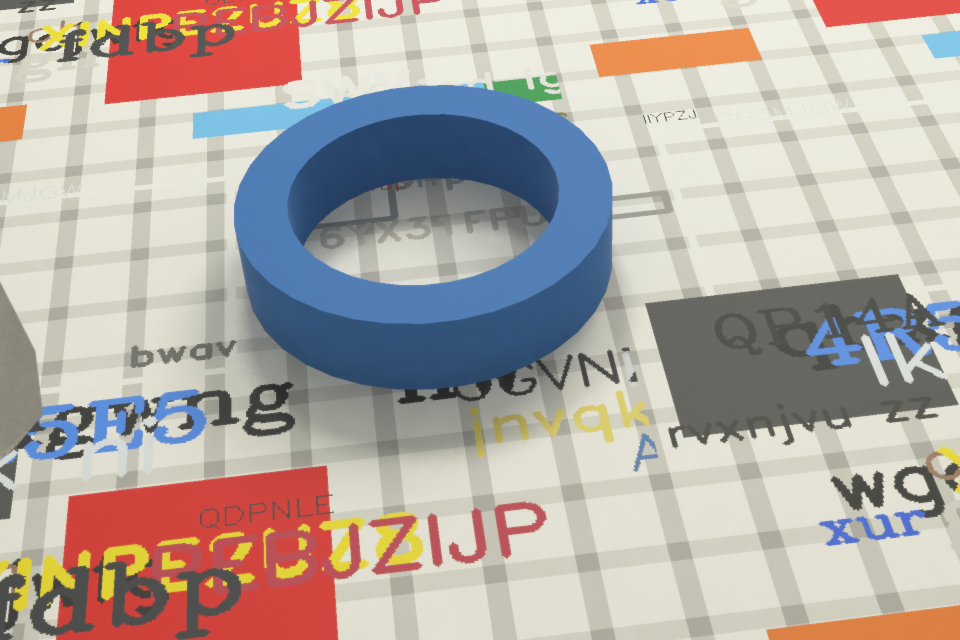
> Where along the depth axis is the spot at pixel (514, 605), counting from the camera (mm)? A rough figure will do.
Approximately 378 millimetres.
> Could you estimate how far the spot at pixel (540, 306) is from the camera (mm)? A rough figure will do.
It's roughly 425 millimetres from the lens.
> Is the separation between the spot at pixel (511, 495) and the camera under 200 millimetres? (Y/N)
N
> Which one is less deep in the scene, the spot at pixel (405, 297) or the spot at pixel (517, 1)?
Should be the spot at pixel (405, 297).
> Range to the spot at pixel (305, 634) (mm)? A rough figure will do.
375 millimetres or so.
> what is distance of the spot at pixel (713, 235) to the camera
Measure in mm. A rough figure will do.
Depth: 472 millimetres.
> I'd like to know the distance between the spot at pixel (305, 634) and the spot at pixel (405, 297). Measure in mm. A rough figure will do.
approx 94 millimetres
